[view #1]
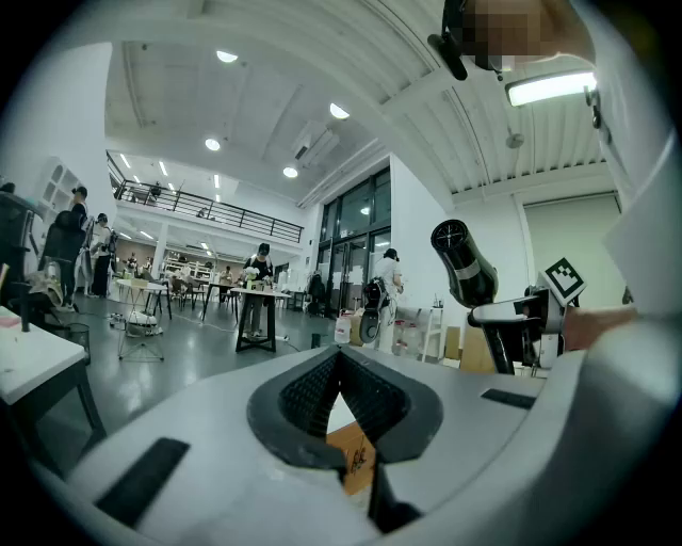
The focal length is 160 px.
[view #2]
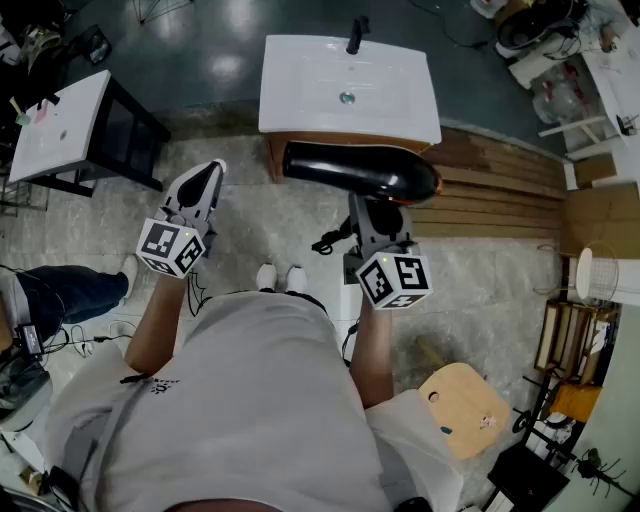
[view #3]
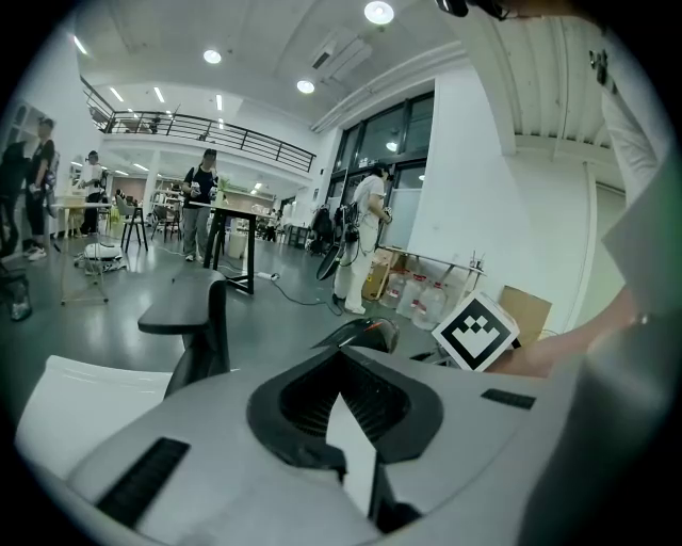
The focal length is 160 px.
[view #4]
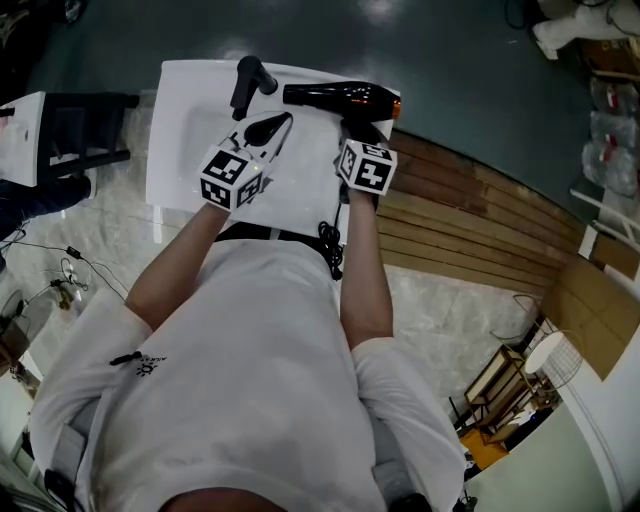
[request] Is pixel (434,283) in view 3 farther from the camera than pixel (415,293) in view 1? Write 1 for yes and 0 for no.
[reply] 0
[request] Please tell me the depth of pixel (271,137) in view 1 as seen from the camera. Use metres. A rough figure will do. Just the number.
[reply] 4.3
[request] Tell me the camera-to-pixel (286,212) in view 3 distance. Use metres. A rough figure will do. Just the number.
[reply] 6.1
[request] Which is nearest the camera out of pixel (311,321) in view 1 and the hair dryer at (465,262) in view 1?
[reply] hair dryer at (465,262) in view 1
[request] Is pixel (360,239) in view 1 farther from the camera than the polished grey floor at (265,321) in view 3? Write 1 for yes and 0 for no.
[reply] 1
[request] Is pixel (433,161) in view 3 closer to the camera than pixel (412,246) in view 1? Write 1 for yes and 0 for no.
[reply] 1
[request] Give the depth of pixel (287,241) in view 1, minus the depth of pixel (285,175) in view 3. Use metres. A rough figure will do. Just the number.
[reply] 1.4
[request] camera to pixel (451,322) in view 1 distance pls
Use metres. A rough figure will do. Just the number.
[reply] 2.1
